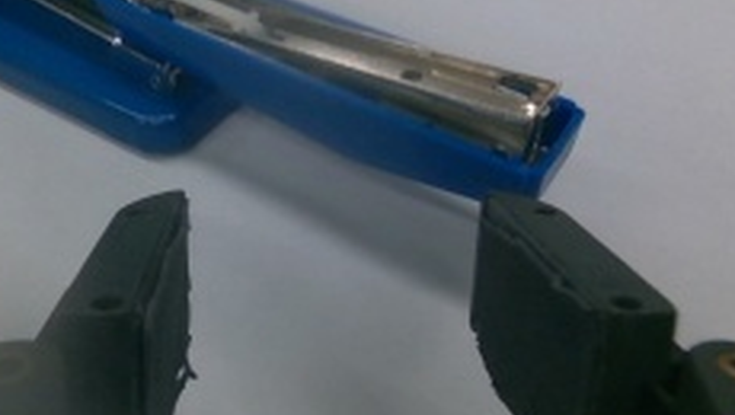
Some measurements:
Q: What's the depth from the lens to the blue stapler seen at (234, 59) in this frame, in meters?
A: around 0.150m
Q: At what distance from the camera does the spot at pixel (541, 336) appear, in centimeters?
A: around 8.2cm
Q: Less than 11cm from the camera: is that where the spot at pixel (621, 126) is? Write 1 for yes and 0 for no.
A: 0
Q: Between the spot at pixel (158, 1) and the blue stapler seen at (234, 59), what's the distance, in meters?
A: around 0.029m
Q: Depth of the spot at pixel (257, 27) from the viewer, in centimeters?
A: around 15.4cm
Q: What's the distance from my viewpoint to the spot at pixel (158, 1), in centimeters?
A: around 16.2cm
